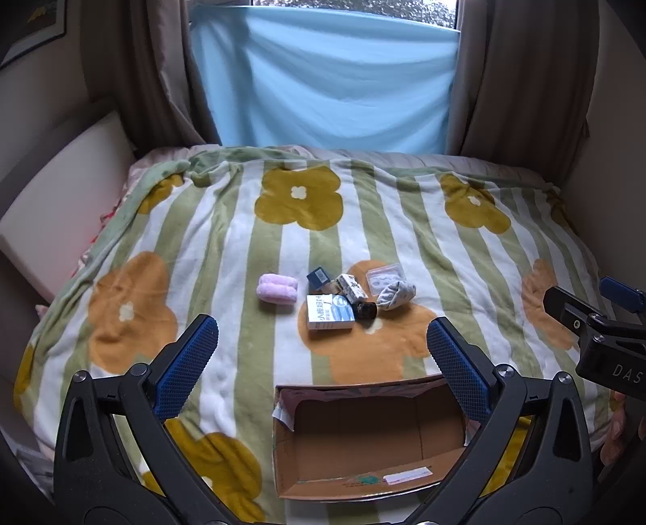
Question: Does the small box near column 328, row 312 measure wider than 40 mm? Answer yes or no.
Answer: yes

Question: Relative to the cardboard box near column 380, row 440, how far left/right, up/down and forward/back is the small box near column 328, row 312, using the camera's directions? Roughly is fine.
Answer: 84 mm to the left, then 197 mm up, then 137 mm forward

